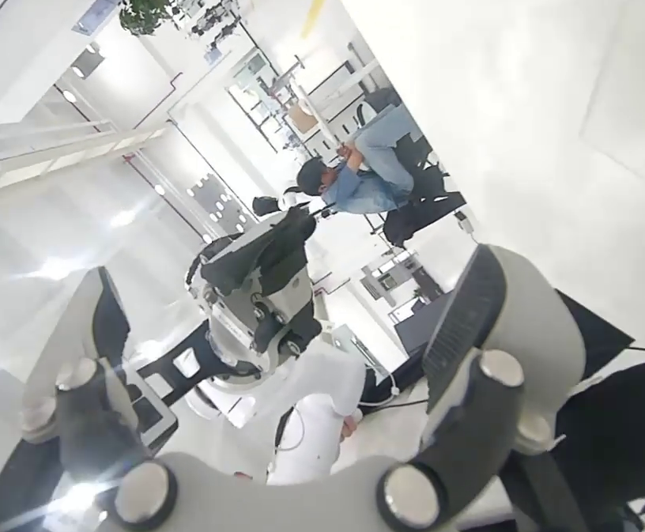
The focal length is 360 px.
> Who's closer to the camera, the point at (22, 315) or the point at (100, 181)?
point at (22, 315)
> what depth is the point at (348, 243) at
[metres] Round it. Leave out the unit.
6.1
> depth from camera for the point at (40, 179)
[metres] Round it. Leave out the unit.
5.3
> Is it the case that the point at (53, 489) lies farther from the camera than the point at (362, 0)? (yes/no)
No.
